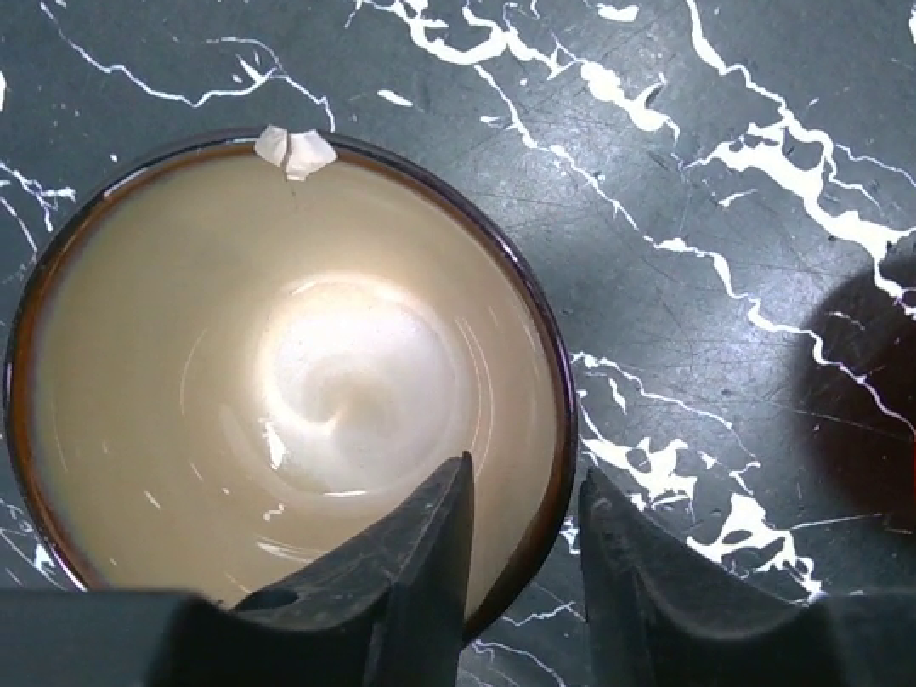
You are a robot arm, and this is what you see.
TCP lateral offset to the brown bowl at pixel 291,369 - left by 0.06 meters
the brown bowl at pixel 291,369 depth along approach from the fingertips - 0.03 meters
